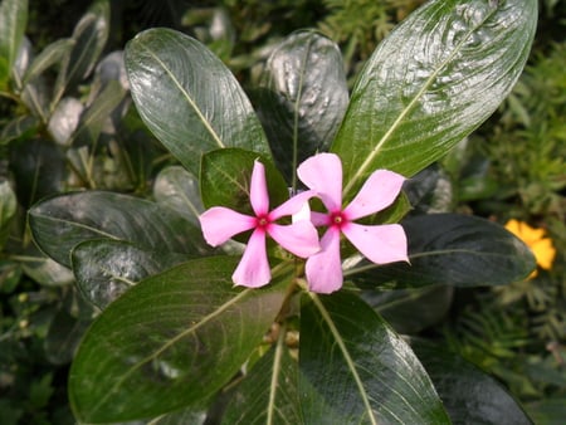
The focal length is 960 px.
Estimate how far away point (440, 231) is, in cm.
32.0
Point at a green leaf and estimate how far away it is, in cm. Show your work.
Pixel: (450, 254)
Edges: (345, 272), (528, 249)
Span in pixels = sqrt((528 - 345)^2 + (272 - 249)^2) = 184 px
True span: about 6.1 cm
Depth = focal length * true span / span in pixels = 960 * 6.1 / 184 = 31.8 cm
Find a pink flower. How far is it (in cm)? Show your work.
Pixel: (345, 216)
Edges: (337, 156), (341, 286)
Span in pixels = sqrt((341 - 337)^2 + (286 - 156)^2) = 130 px
True span: about 3.4 cm
Depth = focal length * true span / span in pixels = 960 * 3.4 / 130 = 25.1 cm
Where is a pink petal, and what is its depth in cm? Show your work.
Pixel: (379, 242)
Edges: (342, 230), (405, 250)
Span in pixels = sqrt((405 - 342)^2 + (250 - 230)^2) = 66 px
True span: about 1.7 cm
Depth = focal length * true span / span in pixels = 960 * 1.7 / 66 = 24.7 cm
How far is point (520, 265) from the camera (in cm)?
30.9
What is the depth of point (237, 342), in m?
0.255
